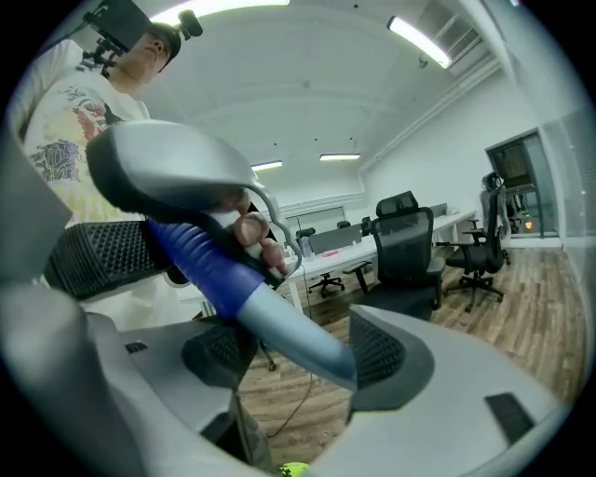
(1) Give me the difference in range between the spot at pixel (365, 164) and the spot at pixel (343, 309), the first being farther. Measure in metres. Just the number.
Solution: 2.56
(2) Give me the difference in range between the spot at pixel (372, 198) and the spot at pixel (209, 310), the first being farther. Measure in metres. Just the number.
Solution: 3.14
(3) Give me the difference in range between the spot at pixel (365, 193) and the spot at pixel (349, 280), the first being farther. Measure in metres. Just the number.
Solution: 2.20
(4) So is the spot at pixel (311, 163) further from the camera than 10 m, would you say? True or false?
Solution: False
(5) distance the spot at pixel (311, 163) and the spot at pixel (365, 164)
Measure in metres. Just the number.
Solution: 1.99
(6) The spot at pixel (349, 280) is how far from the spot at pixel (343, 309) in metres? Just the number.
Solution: 1.04
